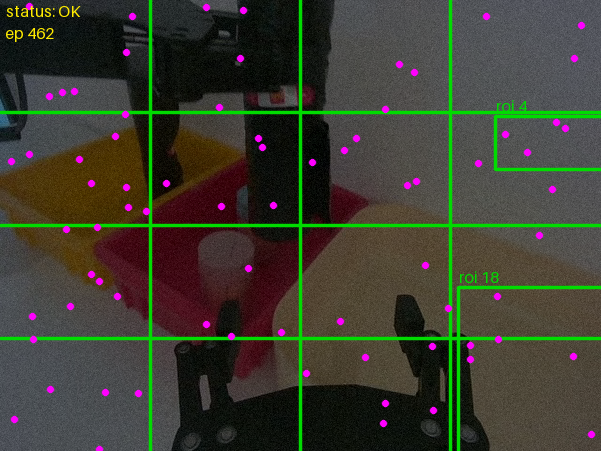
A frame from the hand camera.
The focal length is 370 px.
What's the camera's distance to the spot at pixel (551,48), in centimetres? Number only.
29.6

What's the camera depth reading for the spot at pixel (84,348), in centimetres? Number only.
33.0

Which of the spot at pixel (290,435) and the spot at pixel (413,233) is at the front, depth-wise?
spot at pixel (290,435)

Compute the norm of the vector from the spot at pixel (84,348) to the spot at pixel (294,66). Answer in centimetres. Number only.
30.7

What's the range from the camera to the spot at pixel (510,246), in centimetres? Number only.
38.2

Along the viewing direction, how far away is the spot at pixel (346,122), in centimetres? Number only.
41.7

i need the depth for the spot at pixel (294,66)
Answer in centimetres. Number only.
17.8

